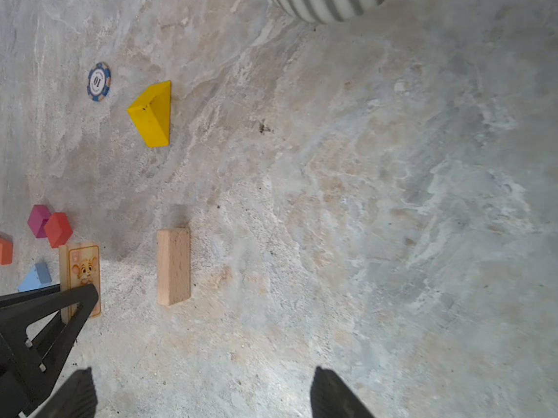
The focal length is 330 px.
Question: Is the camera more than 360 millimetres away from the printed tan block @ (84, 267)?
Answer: No.

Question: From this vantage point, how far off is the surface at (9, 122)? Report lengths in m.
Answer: 0.424

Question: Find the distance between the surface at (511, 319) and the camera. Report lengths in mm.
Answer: 208

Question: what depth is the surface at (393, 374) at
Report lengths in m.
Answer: 0.228

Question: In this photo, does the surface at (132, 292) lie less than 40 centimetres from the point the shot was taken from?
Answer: Yes.

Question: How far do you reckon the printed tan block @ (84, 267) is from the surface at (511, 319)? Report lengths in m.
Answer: 0.278

